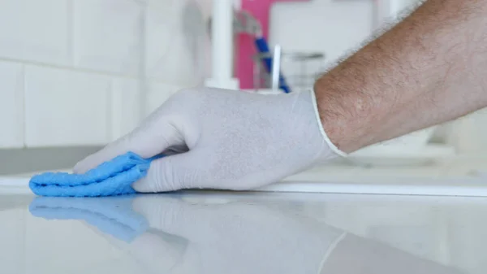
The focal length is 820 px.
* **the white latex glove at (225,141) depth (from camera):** 0.644 metres
